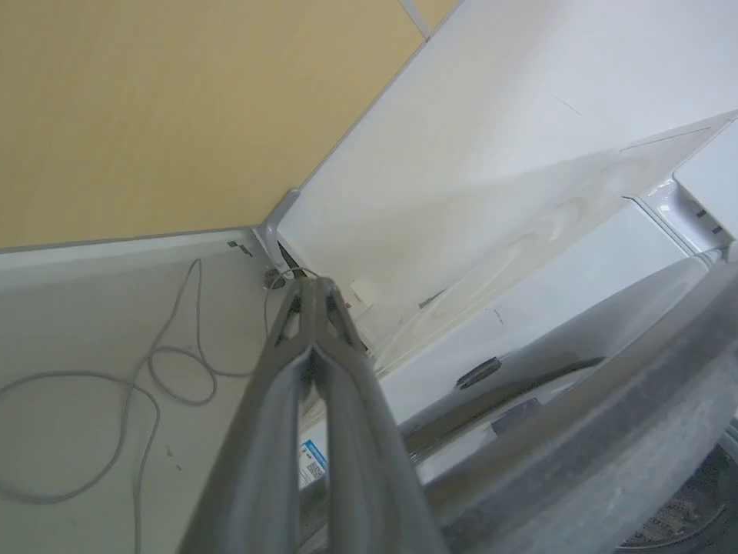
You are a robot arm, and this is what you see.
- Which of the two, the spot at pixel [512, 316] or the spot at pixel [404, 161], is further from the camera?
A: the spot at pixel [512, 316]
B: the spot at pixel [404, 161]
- B
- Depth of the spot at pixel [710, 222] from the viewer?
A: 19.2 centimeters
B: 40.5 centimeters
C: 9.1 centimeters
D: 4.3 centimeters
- B
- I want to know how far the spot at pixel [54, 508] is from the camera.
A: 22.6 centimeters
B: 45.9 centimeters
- B
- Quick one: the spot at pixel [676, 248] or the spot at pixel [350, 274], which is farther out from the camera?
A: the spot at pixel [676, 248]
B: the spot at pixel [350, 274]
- B
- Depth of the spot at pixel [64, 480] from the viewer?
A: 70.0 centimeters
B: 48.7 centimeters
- B
